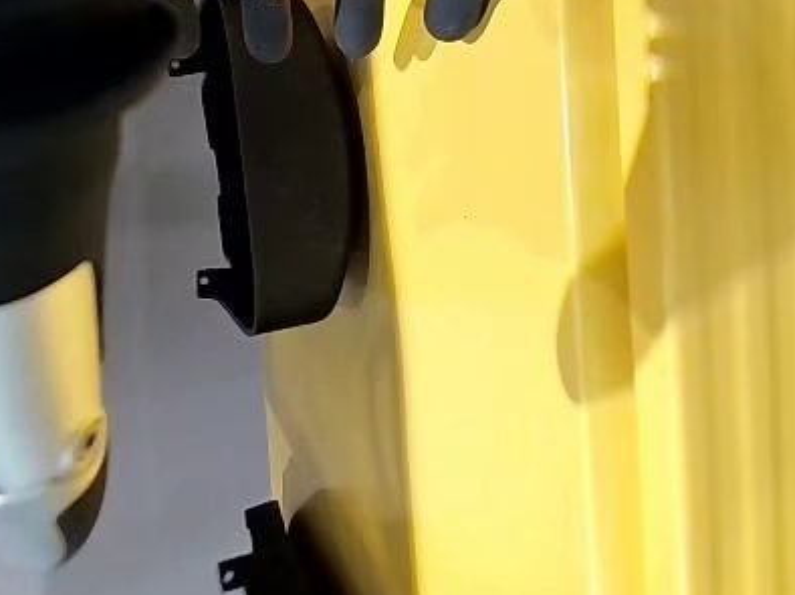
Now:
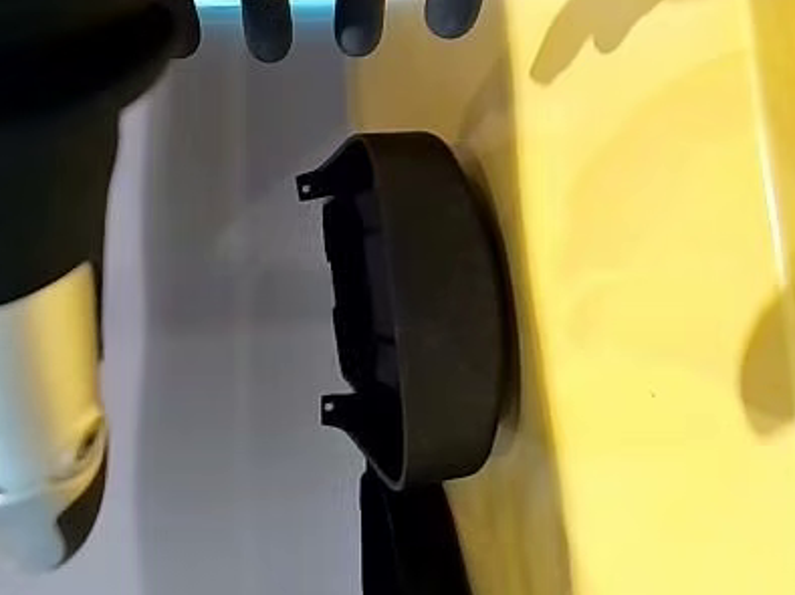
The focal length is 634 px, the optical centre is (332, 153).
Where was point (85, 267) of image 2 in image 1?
on the gripper
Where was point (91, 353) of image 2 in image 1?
on the gripper
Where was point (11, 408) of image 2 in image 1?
on the gripper
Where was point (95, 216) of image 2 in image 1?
on the gripper
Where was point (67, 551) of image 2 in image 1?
on the gripper
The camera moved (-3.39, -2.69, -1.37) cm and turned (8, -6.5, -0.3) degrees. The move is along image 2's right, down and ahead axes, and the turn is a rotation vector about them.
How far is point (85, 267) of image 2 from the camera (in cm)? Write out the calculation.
Match in image 1: it moves with the camera, so can't triangulate
Depth by eye ≈ 7.0 cm
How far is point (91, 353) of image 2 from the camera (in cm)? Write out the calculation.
Match in image 1: it moves with the camera, so can't triangulate
Depth by eye ≈ 7.7 cm
